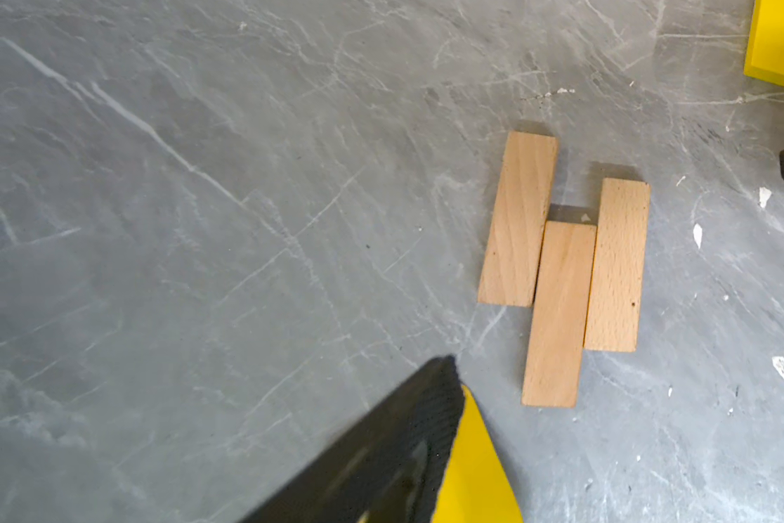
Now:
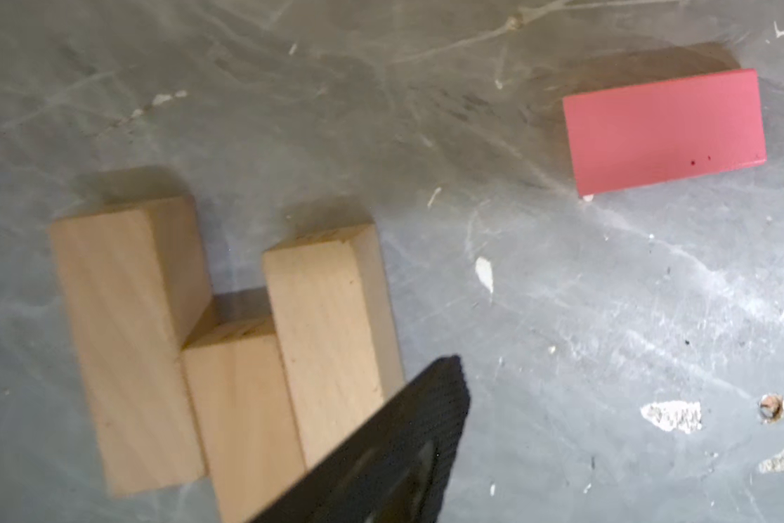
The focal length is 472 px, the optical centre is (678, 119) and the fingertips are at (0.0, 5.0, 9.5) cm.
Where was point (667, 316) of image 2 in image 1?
out of view
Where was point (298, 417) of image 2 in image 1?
[593, 282]
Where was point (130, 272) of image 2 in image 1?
[538, 169]
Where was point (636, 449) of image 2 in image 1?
[765, 390]
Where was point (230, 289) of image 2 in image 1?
[559, 202]
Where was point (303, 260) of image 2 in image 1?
[623, 188]
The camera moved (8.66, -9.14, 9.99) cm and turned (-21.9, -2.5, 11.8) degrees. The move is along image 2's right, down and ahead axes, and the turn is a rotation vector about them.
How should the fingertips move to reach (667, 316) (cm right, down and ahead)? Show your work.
Same point in image 1: out of view, so can't triangulate
Depth ≈ 16.5 cm
Right of the camera ≈ -0.4 cm
Down from the camera ≈ 6.5 cm
Offset = (right, down, depth) - fingertips = (-0.4, 6.5, 16.5) - (0.0, 5.0, 9.5) = (-0.4, 1.5, 7.0) cm
Between the fingers? no
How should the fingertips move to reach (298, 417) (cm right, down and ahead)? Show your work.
Same point in image 1: (593, 282)
Lens distortion: small
Corrected for the turn = (593, 282) rotated by (21.9, 2.5, -11.8) degrees = (633, 107)
Shift in x = 633 - 298 = 335 px
Pixels from centre = 633 - 678 = -45 px
Depth = (focal length · move right - pixels from centre · move ahead) / shift = (472 · 8.66 - (-45) · 9.99) / 335 = (4087.52 - (-449.55)) / 335 = 4537.07 / 335 = 13.5 cm
Right of the camera ≈ -10.9 cm
Down from the camera ≈ 8.0 cm
Offset = (right, down, depth) - fingertips = (-10.9, 8.0, 13.5) - (0.0, 5.0, 9.5) = (-10.9, 3.0, 4.0) cm
Between the fingers? no
